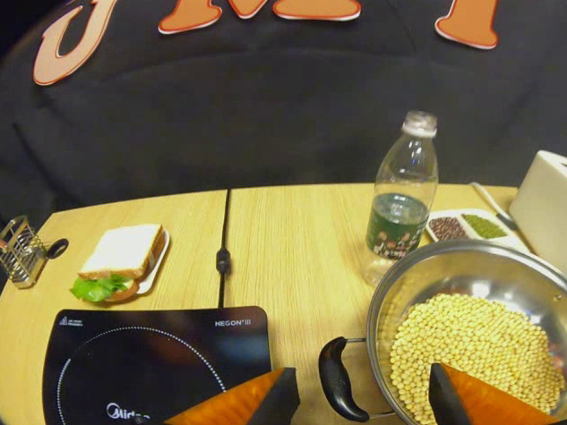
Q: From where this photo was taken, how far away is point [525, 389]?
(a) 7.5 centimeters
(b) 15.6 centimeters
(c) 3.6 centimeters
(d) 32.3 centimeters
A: (b)
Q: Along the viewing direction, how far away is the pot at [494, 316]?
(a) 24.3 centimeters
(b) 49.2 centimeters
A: (a)
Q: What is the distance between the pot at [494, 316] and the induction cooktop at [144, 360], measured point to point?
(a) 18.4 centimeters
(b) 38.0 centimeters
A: (b)
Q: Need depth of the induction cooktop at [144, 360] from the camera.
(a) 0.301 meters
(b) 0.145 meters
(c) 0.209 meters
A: (c)
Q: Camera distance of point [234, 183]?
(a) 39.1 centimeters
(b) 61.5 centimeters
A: (b)
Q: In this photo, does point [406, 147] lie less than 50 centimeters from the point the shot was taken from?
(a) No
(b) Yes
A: (b)
